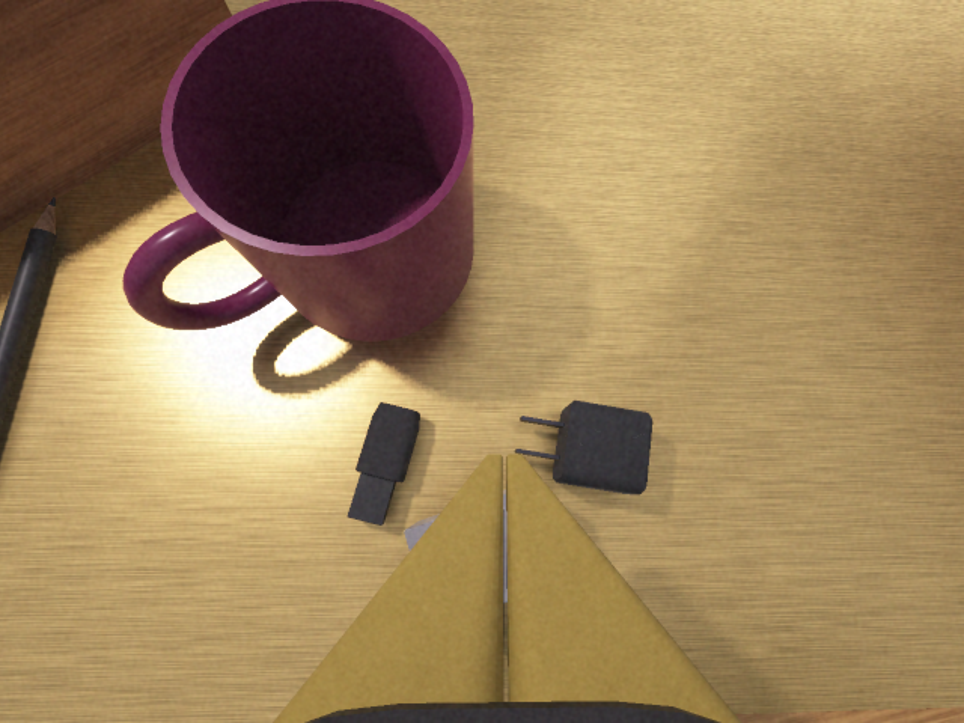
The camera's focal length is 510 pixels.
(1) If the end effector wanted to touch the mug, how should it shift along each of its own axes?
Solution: left 8.2 centimetres, up 6.3 centimetres and forward 14.0 centimetres
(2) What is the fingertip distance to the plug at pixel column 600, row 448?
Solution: approximately 7.1 centimetres
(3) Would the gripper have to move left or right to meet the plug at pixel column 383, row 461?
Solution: left
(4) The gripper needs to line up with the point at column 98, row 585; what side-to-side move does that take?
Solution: left 15.1 centimetres
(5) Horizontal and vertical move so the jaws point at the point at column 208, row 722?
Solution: left 10.6 centimetres and down 11.4 centimetres
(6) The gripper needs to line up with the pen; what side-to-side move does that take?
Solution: left 19.5 centimetres
